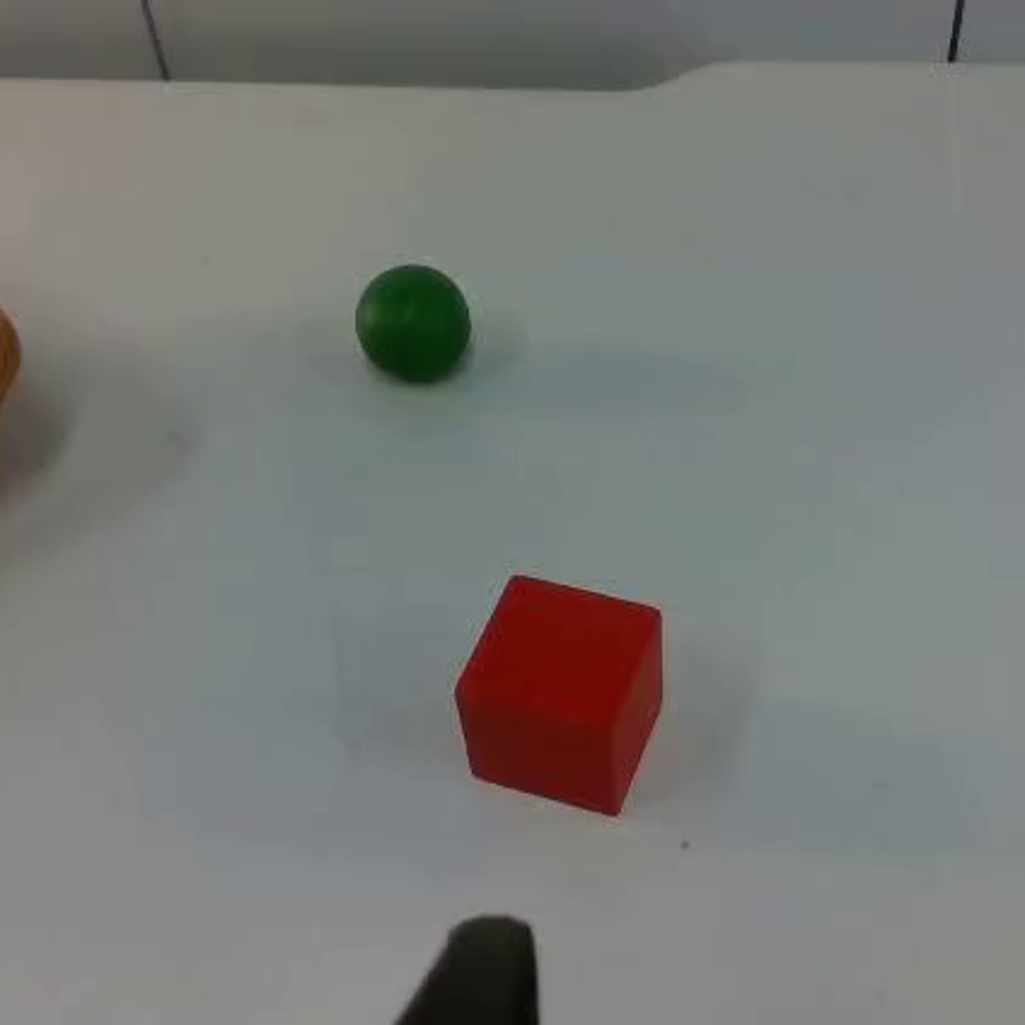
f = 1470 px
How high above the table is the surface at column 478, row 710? approximately 0.04 metres
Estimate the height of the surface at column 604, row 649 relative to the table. approximately 0.05 metres
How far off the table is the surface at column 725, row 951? approximately 0.00 metres
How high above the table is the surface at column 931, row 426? approximately 0.00 metres
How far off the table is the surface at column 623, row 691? approximately 0.05 metres
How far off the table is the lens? approximately 0.39 metres
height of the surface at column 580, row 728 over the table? approximately 0.05 metres
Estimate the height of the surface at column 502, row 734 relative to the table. approximately 0.03 metres
